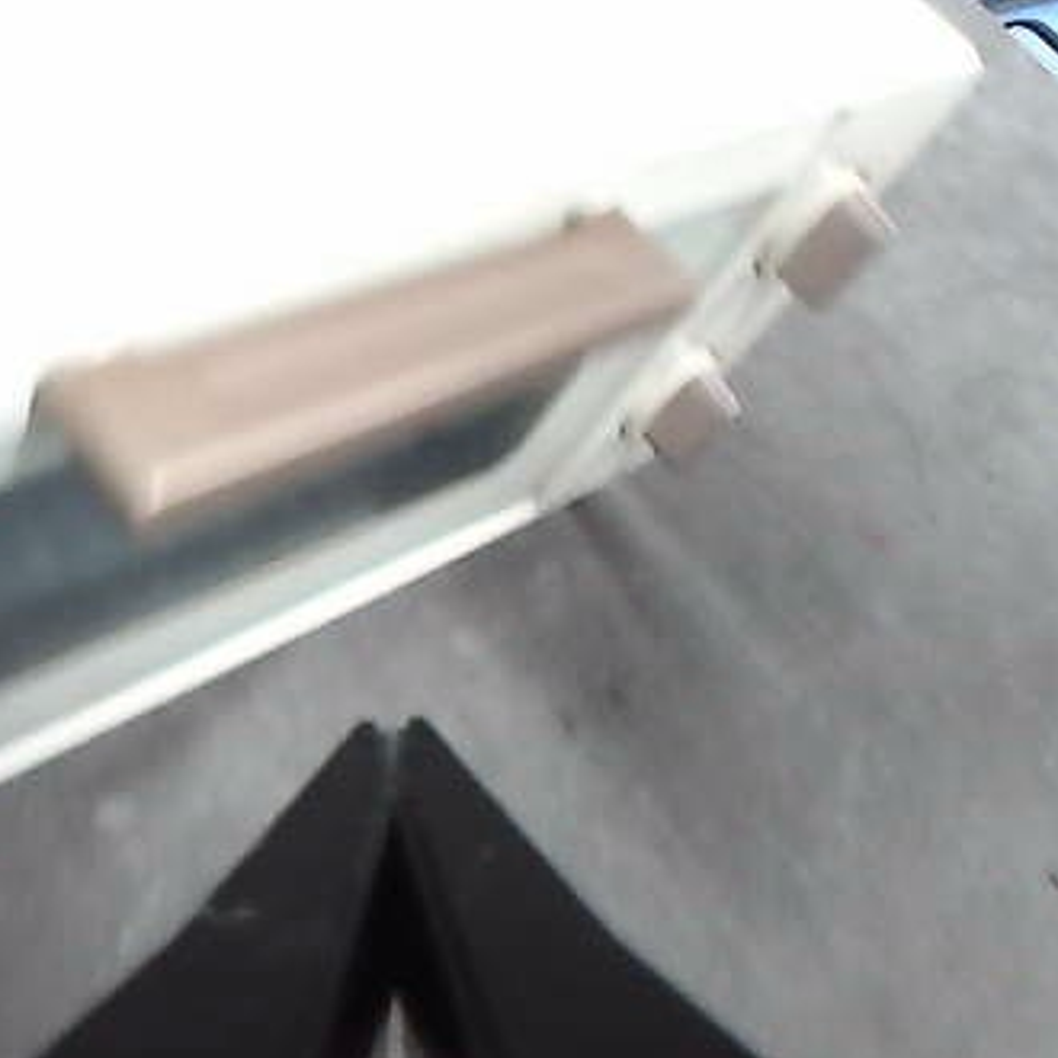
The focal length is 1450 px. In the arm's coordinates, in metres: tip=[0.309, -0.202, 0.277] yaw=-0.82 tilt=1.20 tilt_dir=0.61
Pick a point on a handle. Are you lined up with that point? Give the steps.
Handle: pixel (367, 363)
Spot straight below the gripper: below the picture
Gap right in the picture ~ 0.012 m
Gap up in the picture ~ 0.109 m
Picture right, in the arm's axes = (cos(yaw), sin(yaw)) = (cos(-0.82), sin(-0.82)) = (0.682, -0.731)
Picture up, in the arm's axes = (-sin(yaw), cos(yaw)) = (0.731, 0.682)
Move = gap right * picture right + gap up * picture up = 0.012 * (0.682, -0.731) + 0.109 * (0.731, 0.682) = (0.088, 0.066) m
Goal = tip + move = (0.309, -0.202) + (0.088, 0.066) = (0.397, -0.136) m
Length of the move = sqrt(0.088**2 + 0.066**2) = 0.110 m
Lined up (within 0.02 m)? 0.110 >= 0.02, so no
